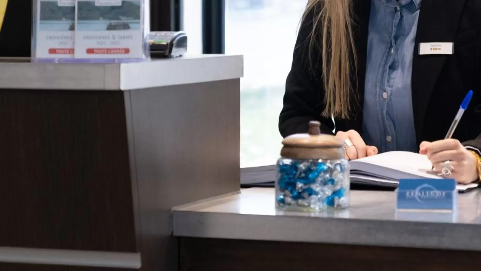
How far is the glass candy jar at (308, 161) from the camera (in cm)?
319.1
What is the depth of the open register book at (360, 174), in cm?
342.7
